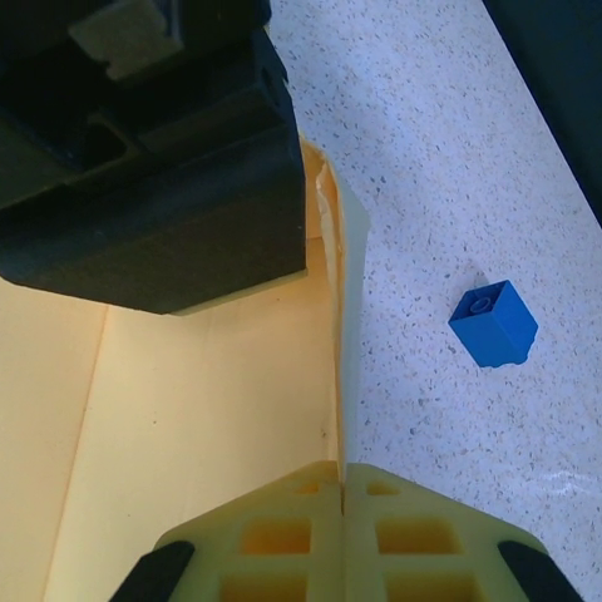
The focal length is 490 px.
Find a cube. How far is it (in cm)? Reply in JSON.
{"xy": [494, 324], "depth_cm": 27.9}
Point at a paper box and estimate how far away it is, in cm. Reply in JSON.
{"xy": [184, 414], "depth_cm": 13.5}
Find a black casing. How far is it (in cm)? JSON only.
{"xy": [147, 163], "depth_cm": 7.5}
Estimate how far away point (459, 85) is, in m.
0.372
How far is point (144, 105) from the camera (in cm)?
6.7
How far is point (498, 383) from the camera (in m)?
0.318
